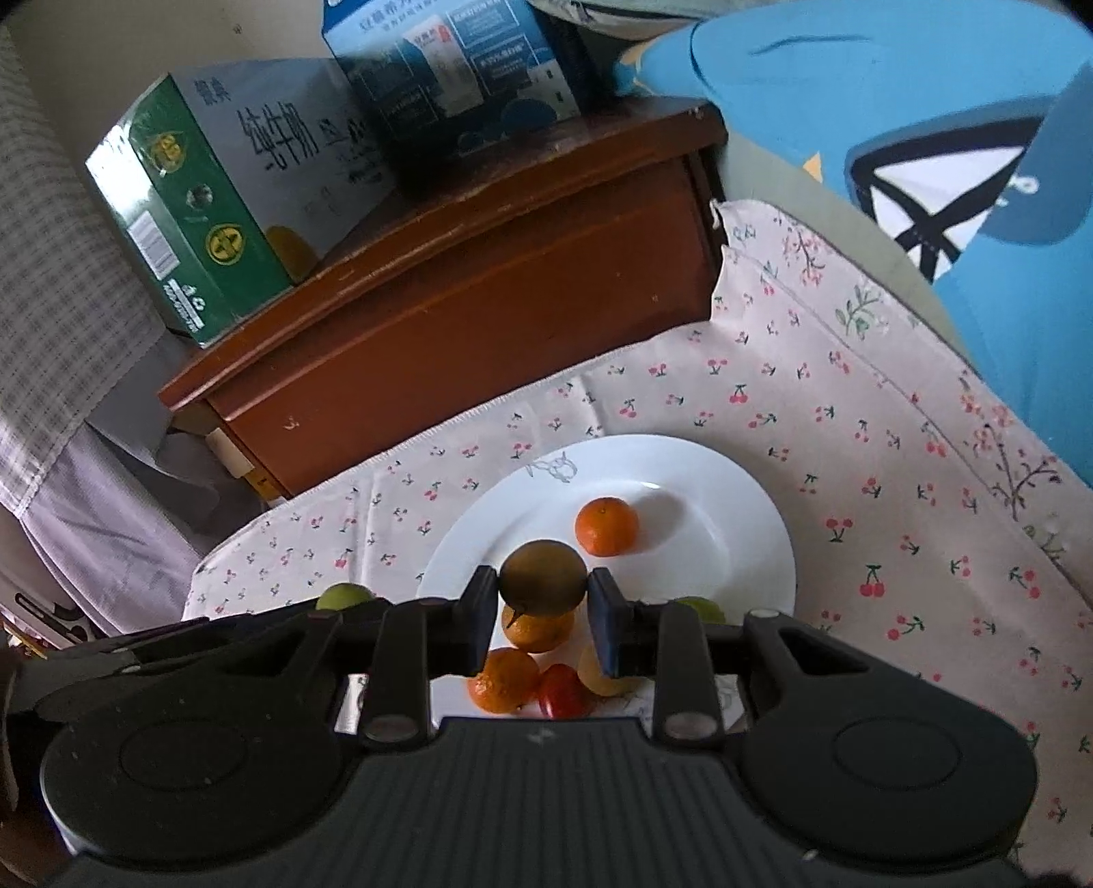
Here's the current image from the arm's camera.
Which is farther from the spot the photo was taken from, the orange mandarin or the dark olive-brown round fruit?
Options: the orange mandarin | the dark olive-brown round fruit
the orange mandarin
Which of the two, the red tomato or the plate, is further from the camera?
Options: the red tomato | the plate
the plate
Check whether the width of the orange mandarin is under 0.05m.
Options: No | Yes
Yes
